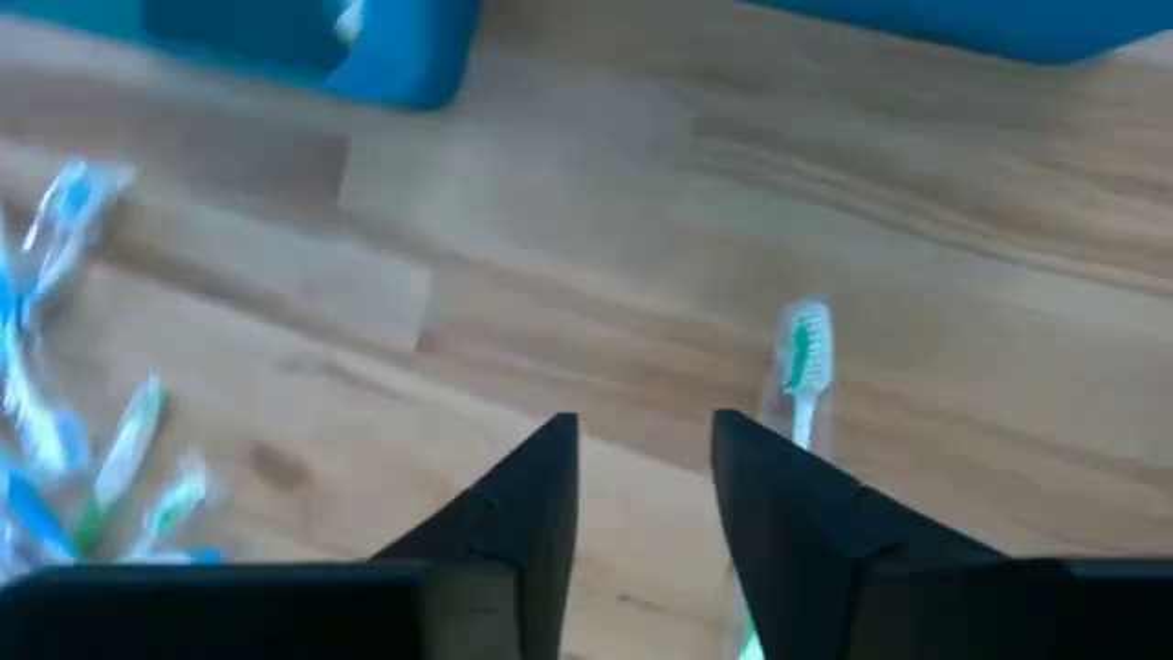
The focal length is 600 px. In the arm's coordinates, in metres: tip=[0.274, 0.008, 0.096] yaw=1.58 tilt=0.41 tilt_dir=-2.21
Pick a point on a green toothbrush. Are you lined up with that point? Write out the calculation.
Green toothbrush: at (801, 369)
Going straight down, the gripper lands at: (727, 350)
Offset right in the picture: about 0.025 m
Offset up in the picture: about -0.005 m
Picture right, in the arm's axes = (cos(yaw), sin(yaw)) = (cos(1.58), sin(1.58)) = (-0.009, 1.000)
Picture up, in the arm's axes = (-sin(yaw), cos(yaw)) = (-1.000, -0.009)
Move = offset right * picture right + offset up * picture up = 0.025 * (-0.009, 1.000) + (-0.005) * (-1.000, -0.009) = (0.005, 0.025) m
Goal = tip + move = (0.274, 0.008) + (0.005, 0.025) = (0.279, 0.033) m
Length of the move = sqrt(0.005^2 + 0.025^2) = 0.025 m
Lined up (within 0.02 m)? 0.025 >= 0.02, so no
